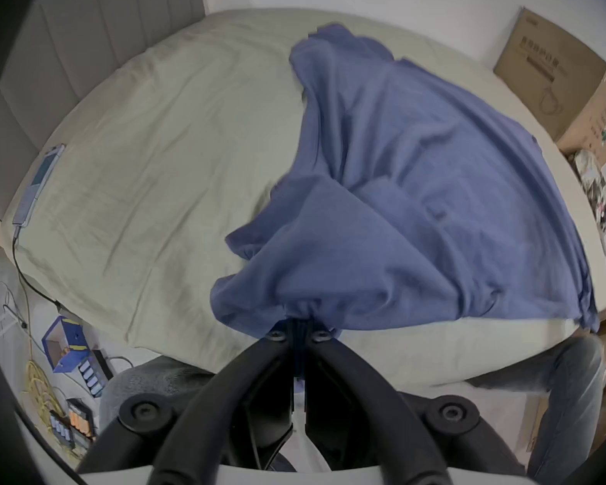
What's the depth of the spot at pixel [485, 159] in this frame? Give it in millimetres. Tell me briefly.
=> The depth is 229mm.
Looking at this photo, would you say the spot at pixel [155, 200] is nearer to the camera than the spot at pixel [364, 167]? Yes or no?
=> Yes
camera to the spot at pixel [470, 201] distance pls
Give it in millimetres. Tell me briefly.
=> 188mm from the camera.
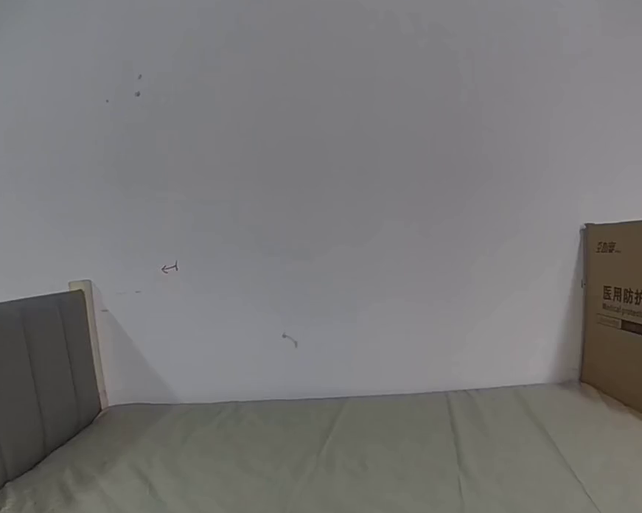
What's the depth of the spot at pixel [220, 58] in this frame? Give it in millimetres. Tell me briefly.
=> The depth is 1163mm.
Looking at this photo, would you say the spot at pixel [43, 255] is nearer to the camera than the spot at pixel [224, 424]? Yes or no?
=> No
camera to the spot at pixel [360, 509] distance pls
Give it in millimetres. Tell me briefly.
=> 547mm from the camera.
